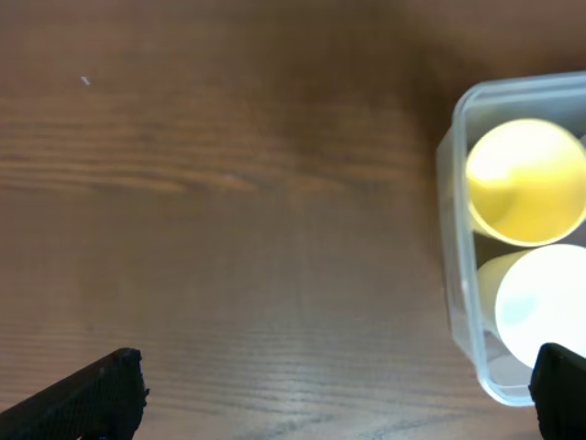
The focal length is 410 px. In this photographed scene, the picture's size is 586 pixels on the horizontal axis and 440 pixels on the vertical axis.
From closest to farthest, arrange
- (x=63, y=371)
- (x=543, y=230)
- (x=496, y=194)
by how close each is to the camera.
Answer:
(x=543, y=230) → (x=496, y=194) → (x=63, y=371)

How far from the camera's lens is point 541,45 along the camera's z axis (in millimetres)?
331

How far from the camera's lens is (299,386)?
0.330 meters

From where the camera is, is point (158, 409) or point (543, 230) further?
point (158, 409)

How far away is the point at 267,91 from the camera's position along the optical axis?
13.83 inches

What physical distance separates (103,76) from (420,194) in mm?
288

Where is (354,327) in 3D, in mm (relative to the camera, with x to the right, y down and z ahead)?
(50, 87, 329)

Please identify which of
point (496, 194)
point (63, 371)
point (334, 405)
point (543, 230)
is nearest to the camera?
point (543, 230)

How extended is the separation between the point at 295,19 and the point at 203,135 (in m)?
0.126

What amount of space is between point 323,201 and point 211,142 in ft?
0.349

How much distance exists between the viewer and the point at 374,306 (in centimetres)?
32.8

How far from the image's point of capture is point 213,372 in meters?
0.337

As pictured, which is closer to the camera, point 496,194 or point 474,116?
point 474,116

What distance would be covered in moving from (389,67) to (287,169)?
0.400 ft

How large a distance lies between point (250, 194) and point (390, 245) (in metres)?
0.123

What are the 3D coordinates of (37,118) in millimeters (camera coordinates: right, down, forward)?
(-218, -86, 371)

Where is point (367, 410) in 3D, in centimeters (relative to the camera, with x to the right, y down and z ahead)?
(6.0, 15.3, 32.3)

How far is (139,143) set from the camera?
35.9 cm

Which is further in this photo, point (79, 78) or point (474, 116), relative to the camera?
point (79, 78)

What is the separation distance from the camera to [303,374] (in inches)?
13.00

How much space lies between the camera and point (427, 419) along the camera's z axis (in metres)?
0.318

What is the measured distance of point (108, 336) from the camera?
34.8 cm

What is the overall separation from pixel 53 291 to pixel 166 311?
97 mm
